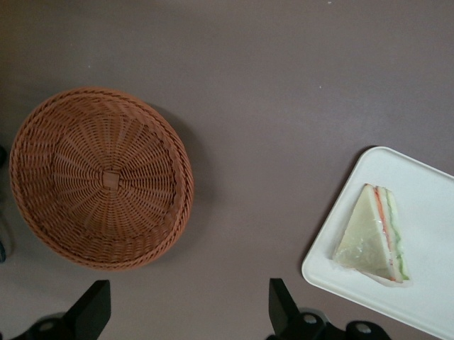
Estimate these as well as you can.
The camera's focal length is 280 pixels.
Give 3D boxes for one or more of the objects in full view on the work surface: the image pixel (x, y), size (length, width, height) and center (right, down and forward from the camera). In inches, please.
1. brown wicker basket: [98, 175], [11.0, 11.0, 2.2], [-7.6, 0.7, 17.7] in

